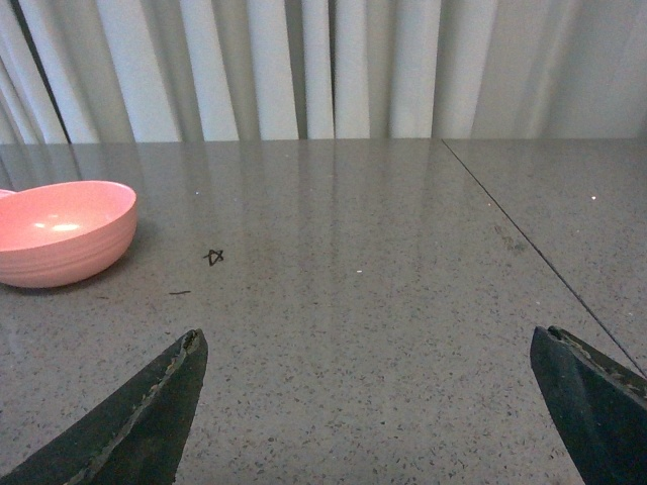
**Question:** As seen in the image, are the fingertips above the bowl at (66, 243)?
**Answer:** no

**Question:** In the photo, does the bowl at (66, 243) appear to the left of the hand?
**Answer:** yes

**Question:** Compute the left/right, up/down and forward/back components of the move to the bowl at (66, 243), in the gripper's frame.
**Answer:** left: 19.7 cm, down: 7.4 cm and forward: 17.8 cm

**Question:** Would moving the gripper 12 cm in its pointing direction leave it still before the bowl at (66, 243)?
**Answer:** yes

